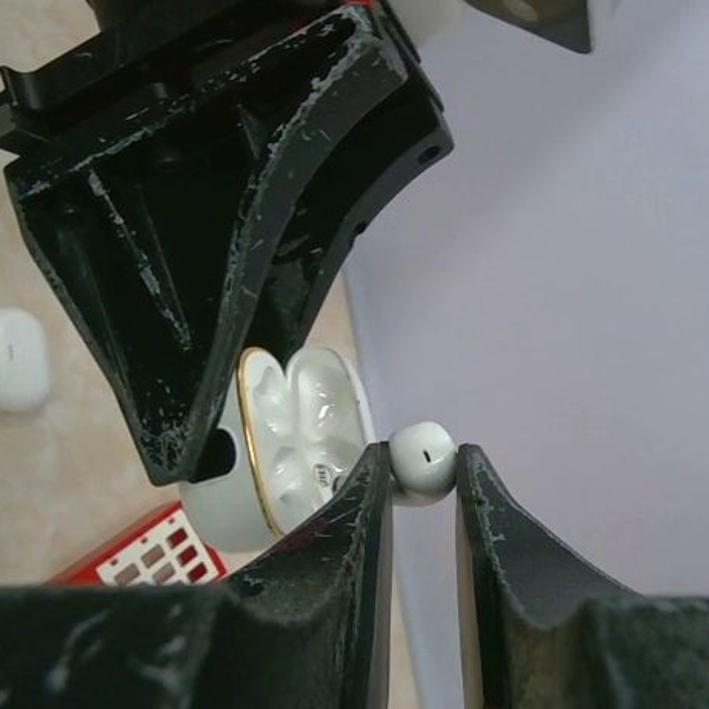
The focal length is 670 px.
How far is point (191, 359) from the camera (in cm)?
16.6
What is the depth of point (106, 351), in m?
0.168
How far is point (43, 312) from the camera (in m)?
0.456
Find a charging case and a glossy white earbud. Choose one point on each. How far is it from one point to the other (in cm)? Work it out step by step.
Charging case: pixel (294, 434), depth ≈ 18.2 cm
Glossy white earbud: pixel (420, 442), depth ≈ 14.2 cm
Gap across the image ≈ 3.6 cm
Depth gap = 18.2 − 14.2 = 4.0 cm
Straight-line distance = √(gap across the image² + depth gap²) = √(3.6² + 4.0²) = 5.4 cm
